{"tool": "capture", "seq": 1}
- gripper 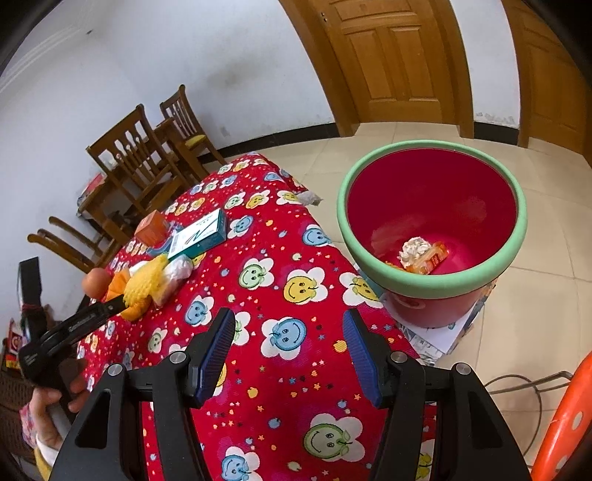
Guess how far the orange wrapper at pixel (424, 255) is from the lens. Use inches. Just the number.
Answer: 15.5
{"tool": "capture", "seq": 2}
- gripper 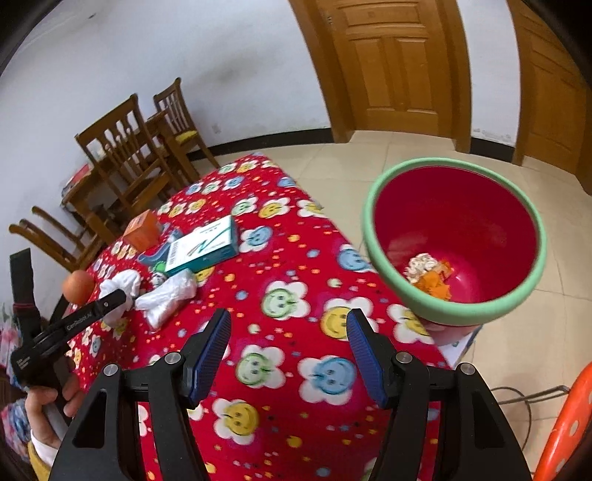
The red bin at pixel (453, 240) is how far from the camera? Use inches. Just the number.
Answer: 14.2
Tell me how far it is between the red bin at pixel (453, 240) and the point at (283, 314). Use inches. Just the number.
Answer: 14.7
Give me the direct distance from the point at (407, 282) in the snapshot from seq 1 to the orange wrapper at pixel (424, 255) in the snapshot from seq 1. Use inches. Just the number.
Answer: 10.2
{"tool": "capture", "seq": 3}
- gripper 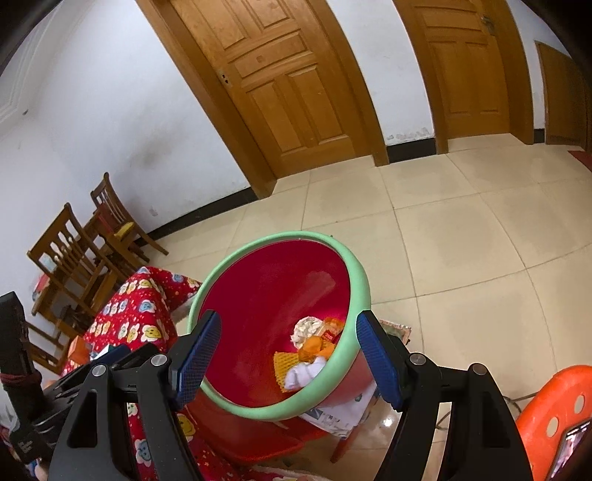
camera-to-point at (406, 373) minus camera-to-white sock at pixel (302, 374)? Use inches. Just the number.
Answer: -10.9
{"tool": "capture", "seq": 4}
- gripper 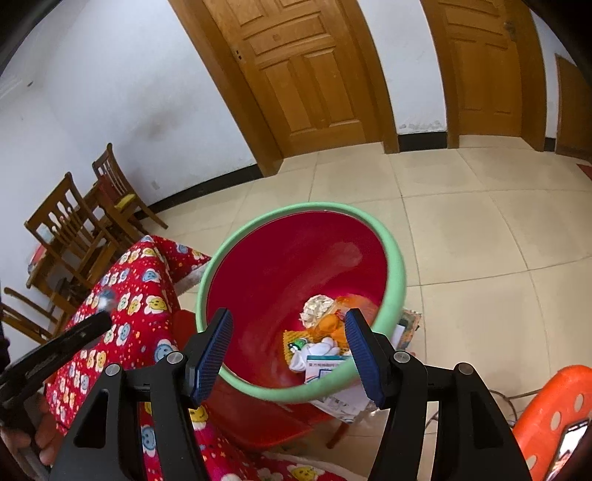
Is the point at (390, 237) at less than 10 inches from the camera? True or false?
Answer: true
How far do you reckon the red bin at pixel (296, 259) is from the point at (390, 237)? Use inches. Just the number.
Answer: 7.5
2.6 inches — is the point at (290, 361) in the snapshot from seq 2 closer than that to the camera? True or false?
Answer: false
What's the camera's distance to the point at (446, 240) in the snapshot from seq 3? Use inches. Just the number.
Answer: 30.7
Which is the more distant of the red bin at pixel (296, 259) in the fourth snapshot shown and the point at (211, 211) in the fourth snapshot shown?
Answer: point at (211, 211) in the fourth snapshot shown
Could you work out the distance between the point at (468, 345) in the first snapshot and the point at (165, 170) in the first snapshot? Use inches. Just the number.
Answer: 64.4
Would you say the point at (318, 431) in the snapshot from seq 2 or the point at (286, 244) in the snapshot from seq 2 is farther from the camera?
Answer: point at (286, 244) in the snapshot from seq 2
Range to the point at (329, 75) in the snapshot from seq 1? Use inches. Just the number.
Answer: 44.9
